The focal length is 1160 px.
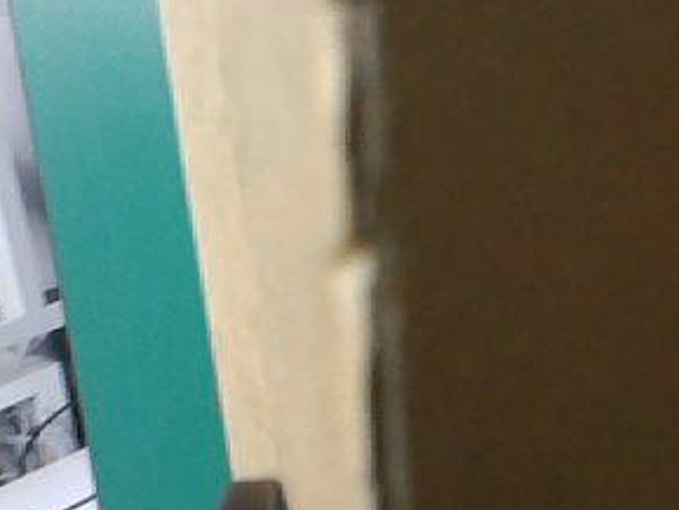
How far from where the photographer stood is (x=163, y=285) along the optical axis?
448 millimetres

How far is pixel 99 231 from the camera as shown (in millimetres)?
466

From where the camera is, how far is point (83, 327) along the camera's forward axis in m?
0.50

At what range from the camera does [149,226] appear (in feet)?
1.45

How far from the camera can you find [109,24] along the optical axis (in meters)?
0.41

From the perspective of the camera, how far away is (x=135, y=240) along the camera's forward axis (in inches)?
17.75
